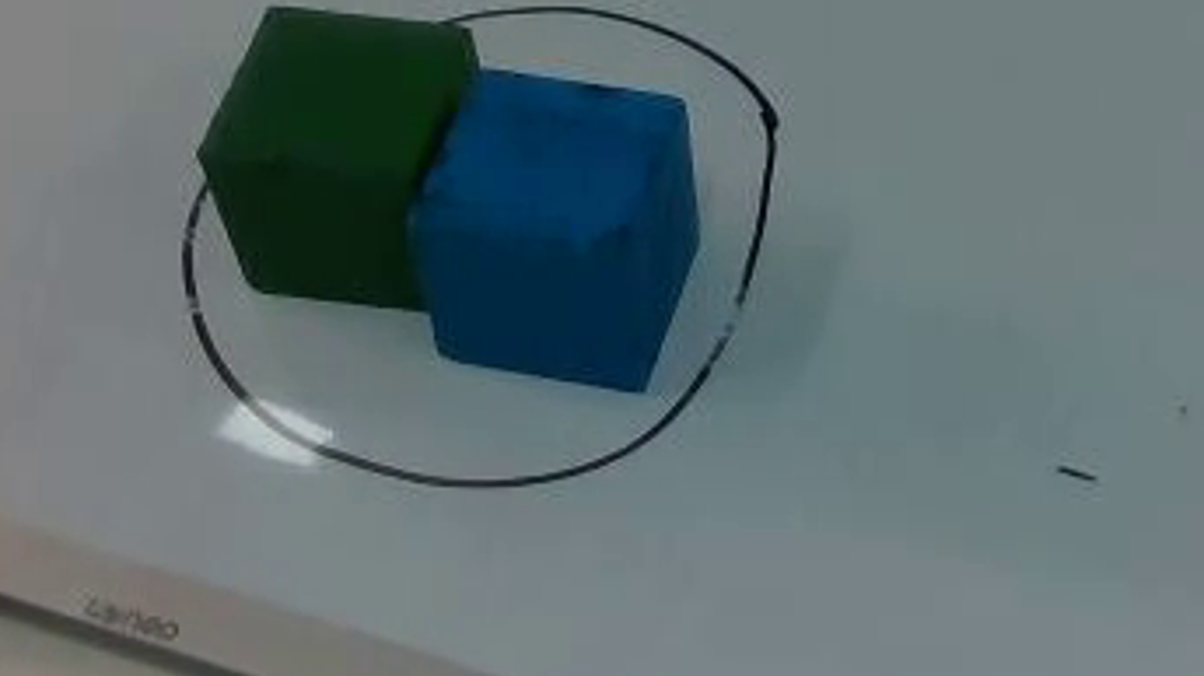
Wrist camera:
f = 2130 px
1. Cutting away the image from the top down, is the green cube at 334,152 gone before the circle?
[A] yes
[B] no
A
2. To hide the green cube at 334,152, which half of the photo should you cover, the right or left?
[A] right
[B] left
B
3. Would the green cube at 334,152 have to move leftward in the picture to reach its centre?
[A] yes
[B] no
B
